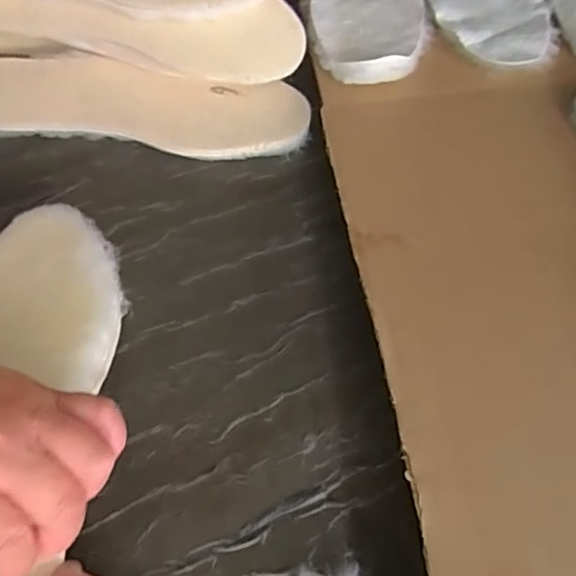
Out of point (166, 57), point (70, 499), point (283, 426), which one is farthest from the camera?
point (166, 57)

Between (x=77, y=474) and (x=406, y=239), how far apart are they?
228mm

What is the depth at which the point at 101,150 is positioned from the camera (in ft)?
1.511

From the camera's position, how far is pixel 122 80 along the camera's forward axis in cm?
46.1

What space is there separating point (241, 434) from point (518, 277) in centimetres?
19.8

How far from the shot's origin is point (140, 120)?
0.446 m

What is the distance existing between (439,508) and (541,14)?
401 mm

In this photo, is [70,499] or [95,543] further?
[95,543]

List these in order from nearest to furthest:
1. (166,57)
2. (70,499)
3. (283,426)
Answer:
(70,499) → (283,426) → (166,57)

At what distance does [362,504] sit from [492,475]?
0.274 ft

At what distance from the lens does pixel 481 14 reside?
1.521ft

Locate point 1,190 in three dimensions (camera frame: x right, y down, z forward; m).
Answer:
(-0.214, -0.074, 0.444)

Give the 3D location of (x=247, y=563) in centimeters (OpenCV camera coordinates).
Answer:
(-2.2, 15.1, 33.3)

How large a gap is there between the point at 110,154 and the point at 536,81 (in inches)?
13.45

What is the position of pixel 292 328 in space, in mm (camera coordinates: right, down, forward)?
(4, 27, 396)

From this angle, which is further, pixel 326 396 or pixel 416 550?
pixel 326 396

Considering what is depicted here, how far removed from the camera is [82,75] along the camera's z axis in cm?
46.1

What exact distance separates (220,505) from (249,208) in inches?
8.11

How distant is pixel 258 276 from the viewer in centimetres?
41.1

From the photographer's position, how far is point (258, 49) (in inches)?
17.17

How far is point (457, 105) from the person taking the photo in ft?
1.426

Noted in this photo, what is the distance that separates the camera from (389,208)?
1.253 feet

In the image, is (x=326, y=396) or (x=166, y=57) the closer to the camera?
(x=326, y=396)
